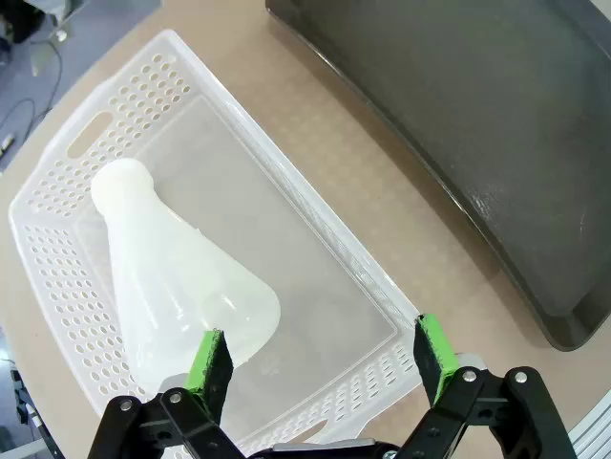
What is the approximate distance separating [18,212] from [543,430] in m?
0.354

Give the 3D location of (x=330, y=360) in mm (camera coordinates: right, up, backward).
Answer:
(19, -93, -245)

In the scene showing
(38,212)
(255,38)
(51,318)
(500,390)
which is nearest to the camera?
(500,390)

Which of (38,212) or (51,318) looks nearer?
(51,318)

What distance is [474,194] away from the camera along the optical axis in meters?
0.235

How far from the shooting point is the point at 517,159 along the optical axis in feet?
0.767

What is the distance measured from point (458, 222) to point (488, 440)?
177 millimetres

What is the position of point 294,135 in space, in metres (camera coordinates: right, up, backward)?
(-0.008, 0.077, -0.262)

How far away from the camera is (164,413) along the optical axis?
92 millimetres

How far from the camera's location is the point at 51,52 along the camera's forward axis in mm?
1401

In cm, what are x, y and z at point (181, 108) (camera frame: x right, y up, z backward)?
(-10.8, 11.1, -27.8)

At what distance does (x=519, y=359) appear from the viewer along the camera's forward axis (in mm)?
218

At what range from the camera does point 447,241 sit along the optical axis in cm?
23.7

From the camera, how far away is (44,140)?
0.309 m

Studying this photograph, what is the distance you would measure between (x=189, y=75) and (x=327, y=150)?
12.8cm

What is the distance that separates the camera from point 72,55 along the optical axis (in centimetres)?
135.9

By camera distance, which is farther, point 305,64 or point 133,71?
point 305,64

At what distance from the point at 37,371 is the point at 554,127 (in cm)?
56.9

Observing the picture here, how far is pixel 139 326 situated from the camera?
17.8 centimetres

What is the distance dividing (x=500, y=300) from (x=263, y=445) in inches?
8.04

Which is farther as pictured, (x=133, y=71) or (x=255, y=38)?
(x=255, y=38)

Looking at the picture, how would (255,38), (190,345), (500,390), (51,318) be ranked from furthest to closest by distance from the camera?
(255,38), (51,318), (190,345), (500,390)

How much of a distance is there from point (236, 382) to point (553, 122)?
1.118ft
